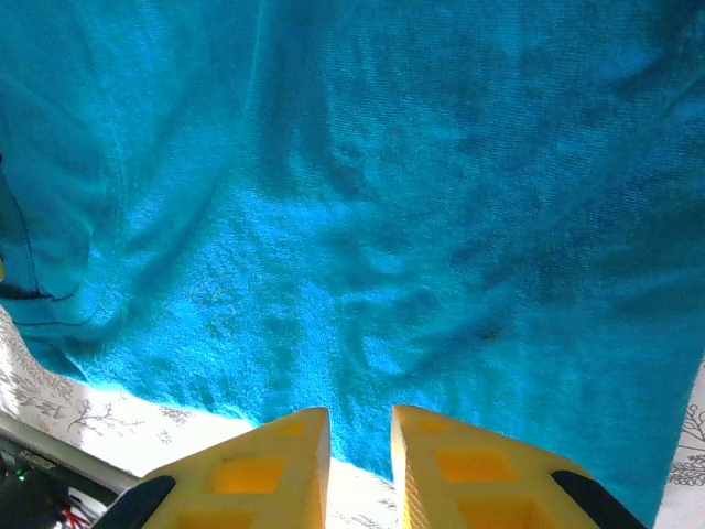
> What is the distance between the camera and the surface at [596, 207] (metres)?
0.115 metres
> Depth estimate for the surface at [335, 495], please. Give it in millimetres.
216 millimetres
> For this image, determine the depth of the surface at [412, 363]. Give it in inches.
6.1 inches
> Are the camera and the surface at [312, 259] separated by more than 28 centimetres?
no
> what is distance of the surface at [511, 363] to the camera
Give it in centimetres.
14.0 centimetres
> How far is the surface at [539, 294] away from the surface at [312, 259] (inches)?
3.0 inches
